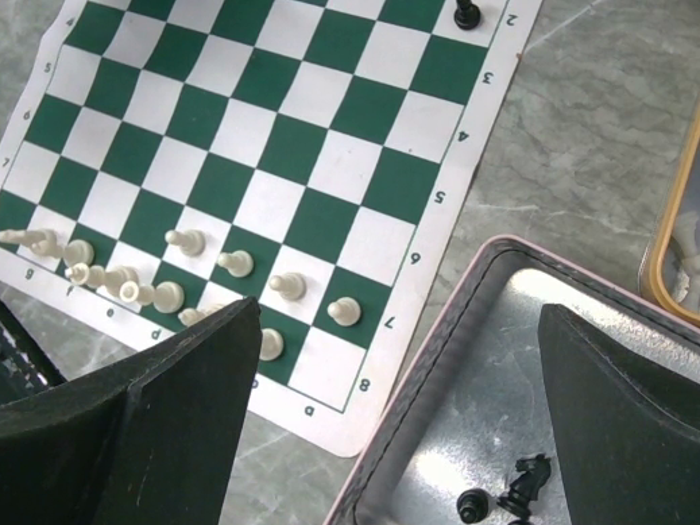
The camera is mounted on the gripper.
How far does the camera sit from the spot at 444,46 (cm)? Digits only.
33.6
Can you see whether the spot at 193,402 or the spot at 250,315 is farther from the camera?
spot at 250,315
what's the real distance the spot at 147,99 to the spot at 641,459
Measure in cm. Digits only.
39.5
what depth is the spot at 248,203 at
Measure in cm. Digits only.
36.6
